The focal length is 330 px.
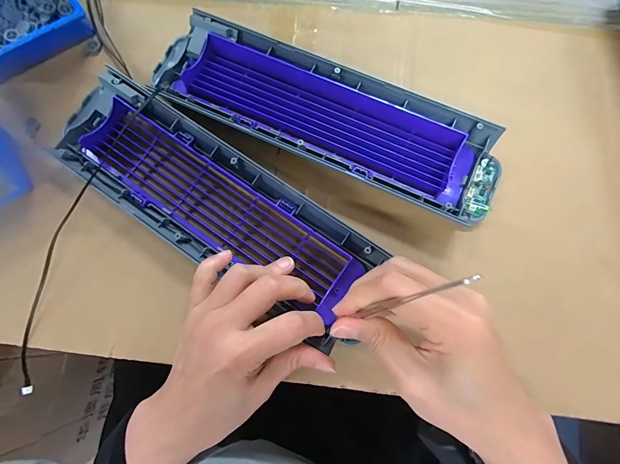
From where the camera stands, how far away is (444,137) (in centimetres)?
26.6

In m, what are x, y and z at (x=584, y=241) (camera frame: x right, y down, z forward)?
(0.211, 0.008, 0.262)

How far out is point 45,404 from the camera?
578mm

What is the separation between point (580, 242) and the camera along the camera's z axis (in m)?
0.26

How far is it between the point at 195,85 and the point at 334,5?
154 millimetres

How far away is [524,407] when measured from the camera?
175 mm

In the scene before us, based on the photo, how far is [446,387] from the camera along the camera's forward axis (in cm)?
16.0

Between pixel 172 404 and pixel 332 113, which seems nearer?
pixel 172 404

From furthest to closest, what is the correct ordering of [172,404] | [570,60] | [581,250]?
[570,60]
[581,250]
[172,404]

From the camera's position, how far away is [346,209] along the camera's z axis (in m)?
0.27

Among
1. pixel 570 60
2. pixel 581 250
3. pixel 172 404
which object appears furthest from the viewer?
pixel 570 60

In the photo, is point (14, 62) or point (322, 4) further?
point (322, 4)

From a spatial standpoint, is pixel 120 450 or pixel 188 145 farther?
pixel 188 145

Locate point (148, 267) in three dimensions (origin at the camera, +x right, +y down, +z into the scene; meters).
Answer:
(-0.130, 0.029, 0.262)

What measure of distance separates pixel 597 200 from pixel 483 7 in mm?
208

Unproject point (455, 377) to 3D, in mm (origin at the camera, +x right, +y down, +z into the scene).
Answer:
(69, 70, 158)

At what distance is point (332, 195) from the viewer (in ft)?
0.89

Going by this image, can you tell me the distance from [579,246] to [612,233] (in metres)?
0.03

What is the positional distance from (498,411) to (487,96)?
0.26 metres

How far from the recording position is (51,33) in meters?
0.27

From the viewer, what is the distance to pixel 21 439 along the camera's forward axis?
54.1cm

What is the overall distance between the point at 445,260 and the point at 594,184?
0.451 ft

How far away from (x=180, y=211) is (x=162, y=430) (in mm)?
156
